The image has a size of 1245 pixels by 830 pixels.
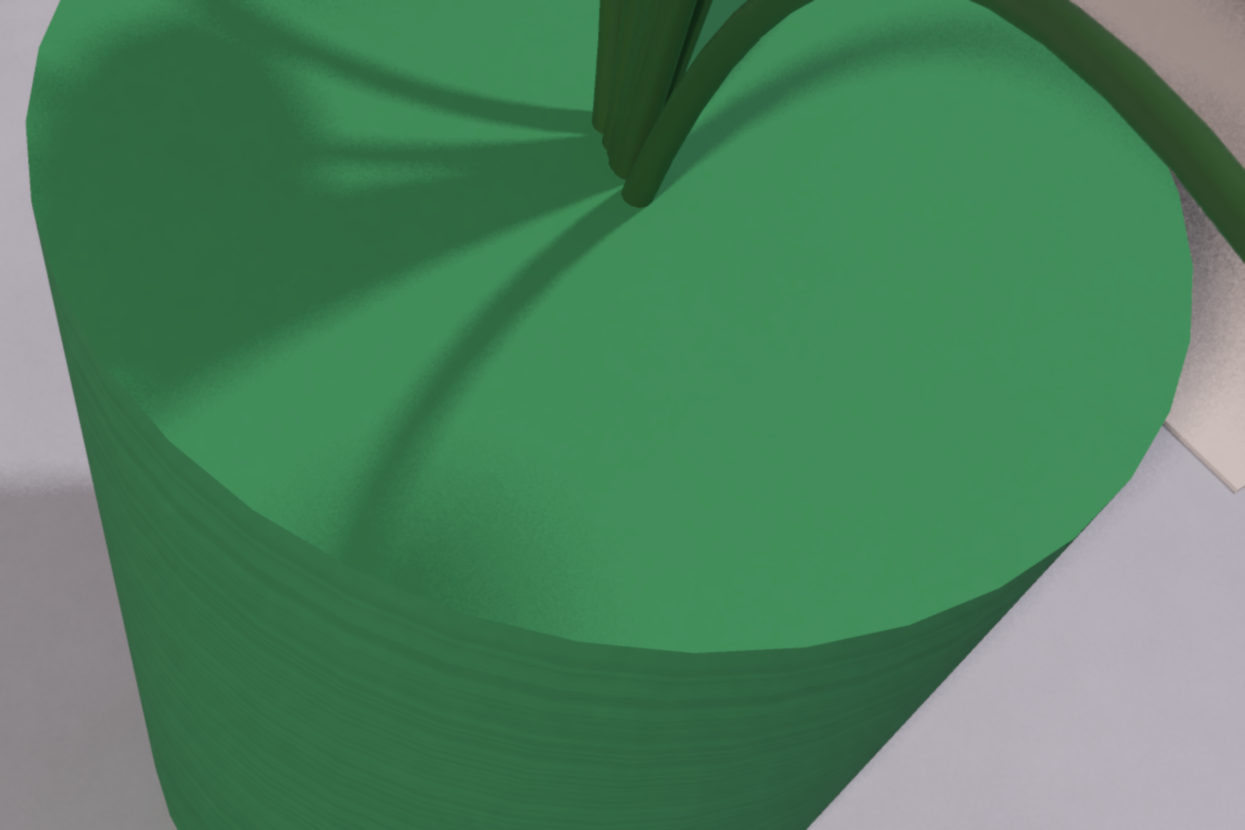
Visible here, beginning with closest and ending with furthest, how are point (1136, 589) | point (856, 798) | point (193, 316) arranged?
point (193, 316) → point (856, 798) → point (1136, 589)

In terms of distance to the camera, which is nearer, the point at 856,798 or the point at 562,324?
the point at 562,324

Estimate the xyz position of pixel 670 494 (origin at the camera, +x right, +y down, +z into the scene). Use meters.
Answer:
(0.005, 0.009, 0.302)

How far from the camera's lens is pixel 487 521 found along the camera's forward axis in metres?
0.295

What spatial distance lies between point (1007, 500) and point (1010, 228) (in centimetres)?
4.3

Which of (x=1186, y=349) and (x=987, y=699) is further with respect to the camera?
(x=987, y=699)

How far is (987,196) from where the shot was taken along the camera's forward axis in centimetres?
34.1

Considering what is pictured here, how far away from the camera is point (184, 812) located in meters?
0.394

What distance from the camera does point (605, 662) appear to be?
0.956 feet

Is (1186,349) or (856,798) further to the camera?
(856,798)

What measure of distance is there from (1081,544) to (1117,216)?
5.68 inches

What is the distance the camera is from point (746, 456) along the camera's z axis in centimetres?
30.7

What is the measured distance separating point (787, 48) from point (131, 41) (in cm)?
8.3

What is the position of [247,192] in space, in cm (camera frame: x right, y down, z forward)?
(-4.4, -2.6, 31.8)

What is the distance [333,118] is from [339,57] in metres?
0.010

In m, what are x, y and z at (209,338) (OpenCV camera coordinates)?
(-0.046, -0.008, 0.303)

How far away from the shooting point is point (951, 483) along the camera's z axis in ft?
1.018

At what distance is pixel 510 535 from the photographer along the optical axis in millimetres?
294

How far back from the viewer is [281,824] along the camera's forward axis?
0.360 m

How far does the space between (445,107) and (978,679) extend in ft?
0.551

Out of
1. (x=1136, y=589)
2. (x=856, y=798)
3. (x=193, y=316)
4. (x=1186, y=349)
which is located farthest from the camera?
(x=1136, y=589)

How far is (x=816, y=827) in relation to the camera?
0.431 metres

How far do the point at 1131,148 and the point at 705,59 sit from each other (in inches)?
3.15
